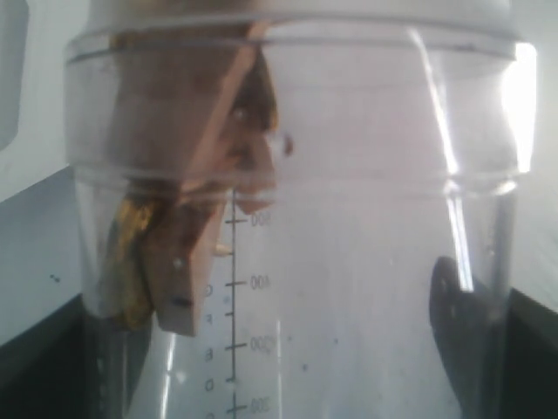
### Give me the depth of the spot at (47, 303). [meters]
Roughly 0.483 meters from the viewpoint.

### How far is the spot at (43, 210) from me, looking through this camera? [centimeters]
Looks like 51.3 centimeters.

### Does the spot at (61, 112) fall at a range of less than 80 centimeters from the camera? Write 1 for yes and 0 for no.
1

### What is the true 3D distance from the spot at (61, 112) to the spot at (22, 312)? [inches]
They're about 9.1 inches apart.

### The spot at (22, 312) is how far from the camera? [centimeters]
47.0 centimeters or so.

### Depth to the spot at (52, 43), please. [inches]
Looks like 12.5 inches.

